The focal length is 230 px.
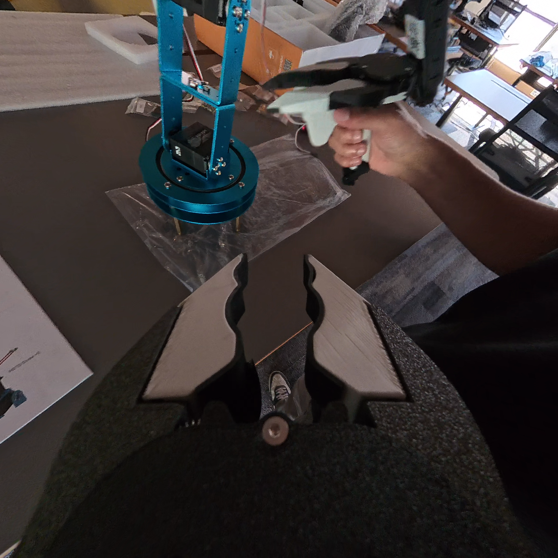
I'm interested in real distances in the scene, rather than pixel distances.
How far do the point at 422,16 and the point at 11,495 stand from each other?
0.51 m

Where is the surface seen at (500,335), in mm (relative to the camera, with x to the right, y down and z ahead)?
(219, 56, 231)

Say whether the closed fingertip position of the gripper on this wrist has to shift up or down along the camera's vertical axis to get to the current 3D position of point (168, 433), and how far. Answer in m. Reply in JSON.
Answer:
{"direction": "down", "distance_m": 0.048}

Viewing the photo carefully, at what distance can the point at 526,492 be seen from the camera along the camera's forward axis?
0.15 meters

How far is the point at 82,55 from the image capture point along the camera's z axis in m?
0.40

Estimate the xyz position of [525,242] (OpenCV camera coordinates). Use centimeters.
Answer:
(32.1, -4.7, 30.4)

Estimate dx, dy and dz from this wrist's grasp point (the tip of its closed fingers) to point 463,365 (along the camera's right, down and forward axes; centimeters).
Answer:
(18.2, 9.9, 7.8)

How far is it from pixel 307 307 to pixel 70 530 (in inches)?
3.75

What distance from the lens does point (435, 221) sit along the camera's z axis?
0.41 meters

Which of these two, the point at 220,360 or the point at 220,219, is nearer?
the point at 220,360

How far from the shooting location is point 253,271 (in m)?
0.29

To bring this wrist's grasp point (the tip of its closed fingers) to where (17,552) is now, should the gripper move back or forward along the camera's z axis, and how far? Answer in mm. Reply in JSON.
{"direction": "back", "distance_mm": 113}

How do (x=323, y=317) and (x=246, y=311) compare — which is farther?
(x=246, y=311)

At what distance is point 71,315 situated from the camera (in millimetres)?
223

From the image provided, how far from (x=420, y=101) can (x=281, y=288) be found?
0.893ft

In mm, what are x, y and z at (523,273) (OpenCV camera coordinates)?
(275, -6, 264)

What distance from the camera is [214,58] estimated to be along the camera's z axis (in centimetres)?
50.3

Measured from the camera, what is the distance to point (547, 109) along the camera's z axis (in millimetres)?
1385

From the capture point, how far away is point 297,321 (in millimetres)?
270

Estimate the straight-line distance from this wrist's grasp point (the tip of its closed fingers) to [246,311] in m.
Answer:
0.13

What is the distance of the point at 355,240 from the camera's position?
346 millimetres

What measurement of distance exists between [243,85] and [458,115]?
169.72 inches

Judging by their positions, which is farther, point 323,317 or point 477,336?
point 477,336

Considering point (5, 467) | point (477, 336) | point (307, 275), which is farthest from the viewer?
point (477, 336)

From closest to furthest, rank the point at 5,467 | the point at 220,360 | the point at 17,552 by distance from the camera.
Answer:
the point at 17,552
the point at 220,360
the point at 5,467

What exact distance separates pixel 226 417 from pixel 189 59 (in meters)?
0.67

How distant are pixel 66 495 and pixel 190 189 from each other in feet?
0.75
